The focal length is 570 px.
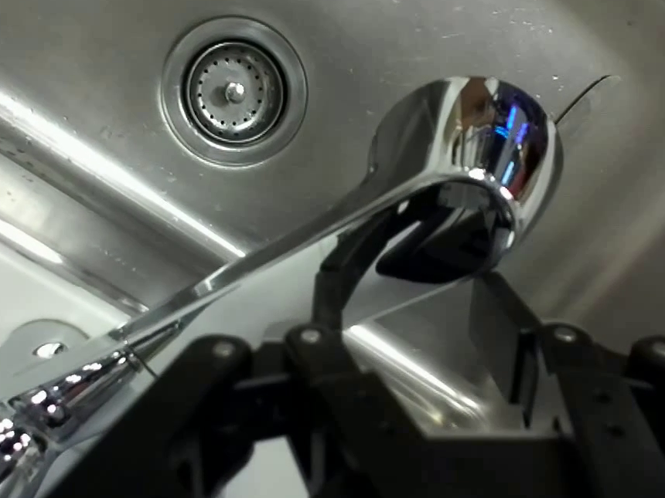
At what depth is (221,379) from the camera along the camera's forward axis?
0.106m

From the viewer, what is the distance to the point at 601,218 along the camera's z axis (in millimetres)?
514

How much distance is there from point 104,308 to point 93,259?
74 mm

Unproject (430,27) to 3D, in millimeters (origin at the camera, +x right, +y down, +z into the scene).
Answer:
(76, -174, 448)

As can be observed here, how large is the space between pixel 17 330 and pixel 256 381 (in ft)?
0.925

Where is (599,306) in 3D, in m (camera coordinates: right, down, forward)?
(0.234, 0.050, 0.512)

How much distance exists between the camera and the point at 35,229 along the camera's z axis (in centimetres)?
37.6

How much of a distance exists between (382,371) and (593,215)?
232mm

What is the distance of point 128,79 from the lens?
438 mm

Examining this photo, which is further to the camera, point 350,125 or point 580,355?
point 350,125

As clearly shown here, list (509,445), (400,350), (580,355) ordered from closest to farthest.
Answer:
(509,445), (580,355), (400,350)

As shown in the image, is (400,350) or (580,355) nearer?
(580,355)

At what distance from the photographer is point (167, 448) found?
0.291 ft

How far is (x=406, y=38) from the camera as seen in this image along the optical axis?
17.71 inches

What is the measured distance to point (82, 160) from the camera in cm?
43.1

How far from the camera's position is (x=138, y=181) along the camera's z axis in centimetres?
45.2

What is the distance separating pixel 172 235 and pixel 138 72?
13.1 centimetres

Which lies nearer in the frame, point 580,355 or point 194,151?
point 580,355

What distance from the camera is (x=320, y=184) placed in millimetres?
485

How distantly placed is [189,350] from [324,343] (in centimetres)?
2.8

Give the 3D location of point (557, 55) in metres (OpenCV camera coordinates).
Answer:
(0.179, -0.155, 0.462)

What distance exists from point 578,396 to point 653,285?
18.13 inches

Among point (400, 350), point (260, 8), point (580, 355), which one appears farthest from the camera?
point (400, 350)
